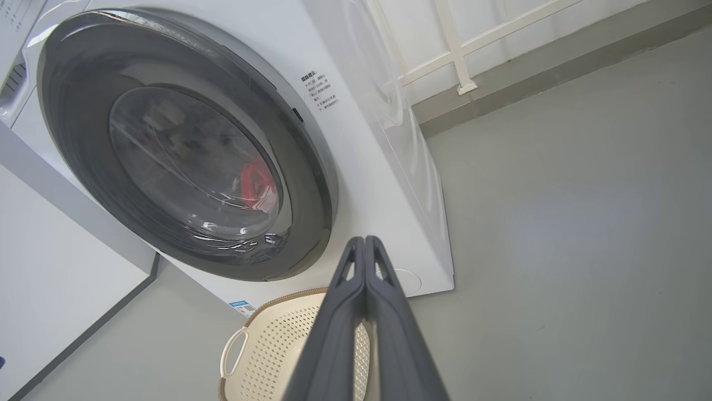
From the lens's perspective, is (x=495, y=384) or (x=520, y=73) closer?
(x=495, y=384)

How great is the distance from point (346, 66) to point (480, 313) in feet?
1.515

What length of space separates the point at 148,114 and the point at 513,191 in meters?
0.766

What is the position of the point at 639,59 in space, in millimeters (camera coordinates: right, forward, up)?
(881, 790, 434)

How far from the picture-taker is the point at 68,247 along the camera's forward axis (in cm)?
125.3

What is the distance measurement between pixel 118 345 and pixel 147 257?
1.743ft

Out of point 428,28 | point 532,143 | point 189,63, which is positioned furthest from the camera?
point 428,28

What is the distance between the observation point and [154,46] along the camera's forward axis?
0.928 ft

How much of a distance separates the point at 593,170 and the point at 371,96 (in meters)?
0.546

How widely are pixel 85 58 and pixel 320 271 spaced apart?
1.544ft

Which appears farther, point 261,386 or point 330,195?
point 261,386

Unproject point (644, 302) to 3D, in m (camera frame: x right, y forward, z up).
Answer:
(0.414, 0.367, -0.147)

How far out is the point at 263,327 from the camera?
61.4cm

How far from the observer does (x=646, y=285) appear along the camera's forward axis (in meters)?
0.380

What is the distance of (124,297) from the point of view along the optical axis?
141.0cm

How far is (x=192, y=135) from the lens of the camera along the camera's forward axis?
0.468m

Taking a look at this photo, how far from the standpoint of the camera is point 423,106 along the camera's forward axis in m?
1.087

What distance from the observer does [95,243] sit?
1.310m

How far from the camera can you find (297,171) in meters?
0.348

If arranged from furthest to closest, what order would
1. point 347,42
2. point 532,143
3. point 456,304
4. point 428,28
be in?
point 428,28 > point 532,143 > point 456,304 > point 347,42

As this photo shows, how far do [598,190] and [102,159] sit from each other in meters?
0.926

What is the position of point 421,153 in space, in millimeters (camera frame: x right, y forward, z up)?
(152, 619, 103)
